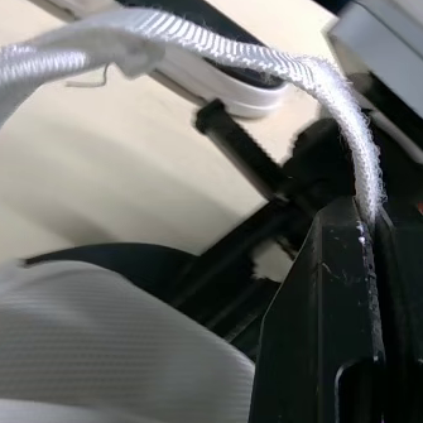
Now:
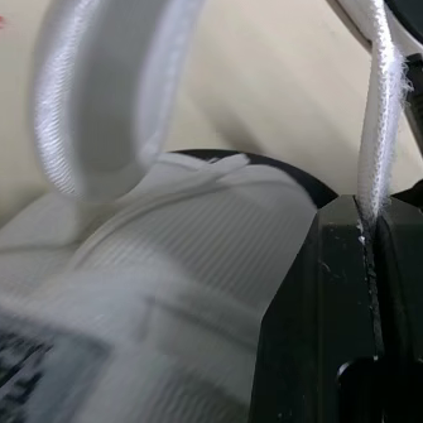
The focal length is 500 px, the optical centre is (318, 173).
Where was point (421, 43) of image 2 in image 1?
[252, 85]
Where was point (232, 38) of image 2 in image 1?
[49, 135]
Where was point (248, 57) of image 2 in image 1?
[72, 148]
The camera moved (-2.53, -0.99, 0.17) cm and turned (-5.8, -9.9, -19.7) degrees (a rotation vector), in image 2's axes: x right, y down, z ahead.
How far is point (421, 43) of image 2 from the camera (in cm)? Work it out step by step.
In image 1: (252, 85)
Lens distortion: small
With the camera's turn undone = (252, 85) rotated by (5.8, 9.9, 19.7) degrees = (380, 30)
Shift in x = 380 - 421 = -41 px
Pixels from centre = 380 - 318 = 62 px
Depth = (focal length × move right - pixels from centre × move ahead) / shift = (500 × (-2.53) - 62 × 0.17) / (-41) = (-1265 - 10.54) / (-41) = -1275.54 / (-41) = 31.1 cm
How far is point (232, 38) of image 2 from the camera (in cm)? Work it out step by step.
In image 1: (49, 135)
Lens distortion: small
With the camera's turn undone = (49, 135) rotated by (5.8, 9.9, 19.7) degrees = (181, 18)
Shift in x = 181 - 232 = -51 px
Pixels from centre = 181 - 318 = -137 px
Depth = (focal length × move right - pixels from centre × move ahead) / shift = (500 × (-2.53) - (-137) × 0.17) / (-51) = (-1265 - (-23.29)) / (-51) = -1241.71 / (-51) = 24.3 cm
